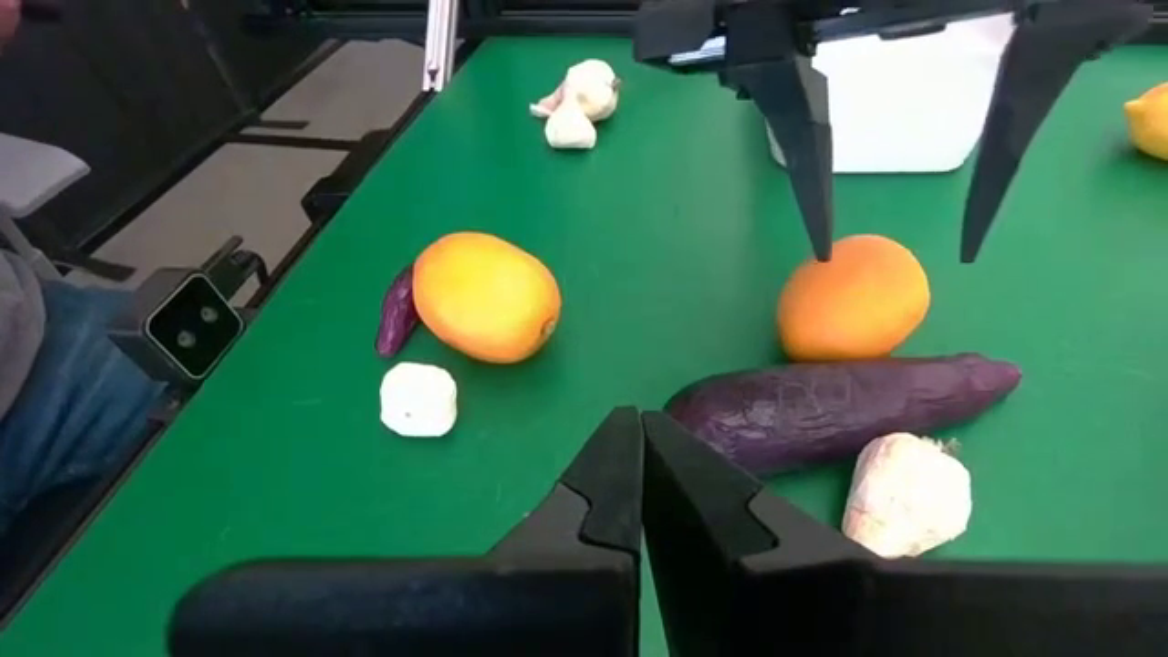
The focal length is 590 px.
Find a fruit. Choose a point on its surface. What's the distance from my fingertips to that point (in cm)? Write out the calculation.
Where the fingertips would meet: pixel (642, 430), depth ≈ 10.9 cm
Fruit: pixel (853, 298), depth ≈ 25.0 cm
Forward = object depth − fingertip depth = 25.0 − 10.9 = 14.1 cm
Right of the fingertips ≈ 10.3 cm
Down from the fingertips ≈ -3.2 cm
Total distance = √(forward² + right² + down²) = √(14.1² + 10.3² + (-3.2)²) = 17.8 cm
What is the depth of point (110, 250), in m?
1.822
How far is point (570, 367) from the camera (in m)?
0.293
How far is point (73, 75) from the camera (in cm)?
175.7
